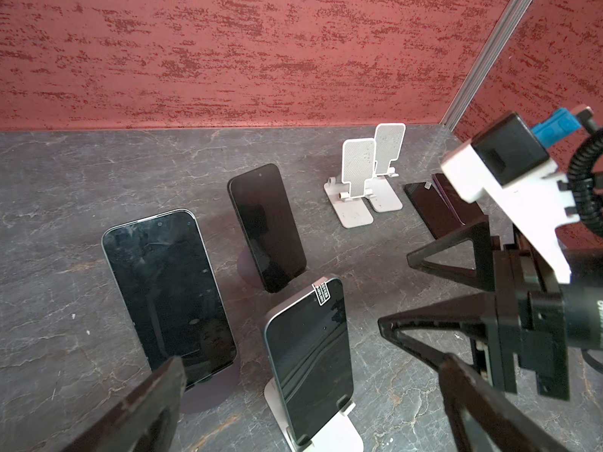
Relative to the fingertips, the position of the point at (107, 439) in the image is lower.
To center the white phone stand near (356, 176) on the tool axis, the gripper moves 8 cm right and 5 cm down.
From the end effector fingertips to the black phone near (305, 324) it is 10 cm.
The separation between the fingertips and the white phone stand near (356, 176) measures 39 cm.
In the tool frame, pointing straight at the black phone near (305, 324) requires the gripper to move down.
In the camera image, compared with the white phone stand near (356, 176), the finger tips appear lower.
